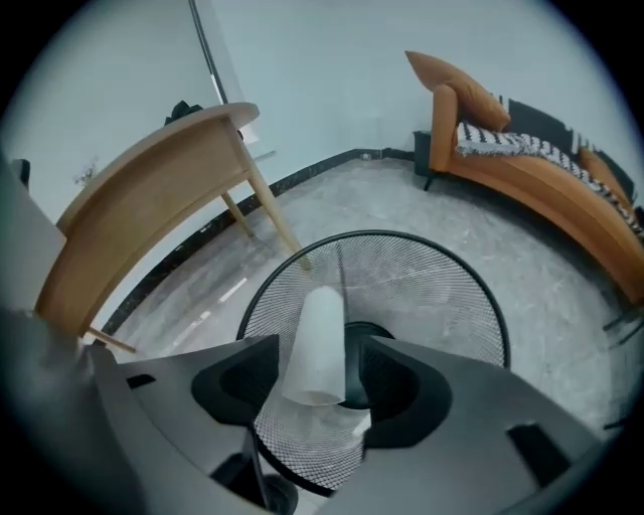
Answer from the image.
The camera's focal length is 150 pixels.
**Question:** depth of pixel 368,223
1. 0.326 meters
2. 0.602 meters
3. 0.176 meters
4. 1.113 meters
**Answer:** 2

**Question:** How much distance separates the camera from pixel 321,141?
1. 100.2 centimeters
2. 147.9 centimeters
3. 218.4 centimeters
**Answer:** 1

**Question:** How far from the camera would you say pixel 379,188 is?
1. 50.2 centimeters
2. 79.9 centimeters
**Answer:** 2

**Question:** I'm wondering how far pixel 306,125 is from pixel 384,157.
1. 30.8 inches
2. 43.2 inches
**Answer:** 1

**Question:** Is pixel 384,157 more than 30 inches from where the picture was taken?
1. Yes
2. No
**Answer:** 1

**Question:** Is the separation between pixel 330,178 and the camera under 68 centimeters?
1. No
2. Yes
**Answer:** 1

